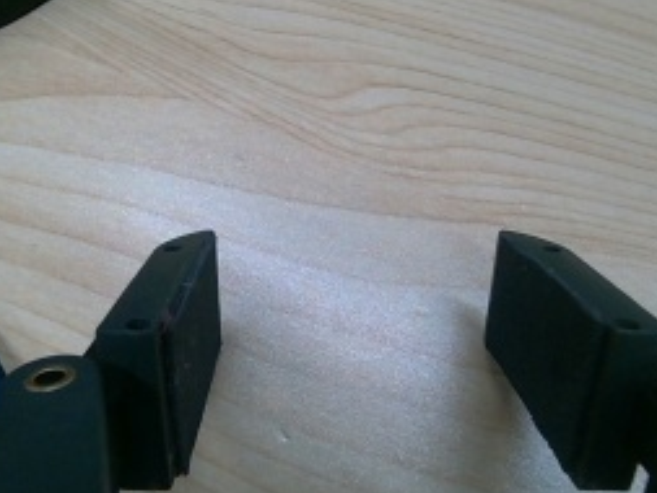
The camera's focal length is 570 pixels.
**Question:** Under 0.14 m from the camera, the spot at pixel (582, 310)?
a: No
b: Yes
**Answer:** b

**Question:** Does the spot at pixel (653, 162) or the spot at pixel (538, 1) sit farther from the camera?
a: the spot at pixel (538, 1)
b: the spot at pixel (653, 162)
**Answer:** a

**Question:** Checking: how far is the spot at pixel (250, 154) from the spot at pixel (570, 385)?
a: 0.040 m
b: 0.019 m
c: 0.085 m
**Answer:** c

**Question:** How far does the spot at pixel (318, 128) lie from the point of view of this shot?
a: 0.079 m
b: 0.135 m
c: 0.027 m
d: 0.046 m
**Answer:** b

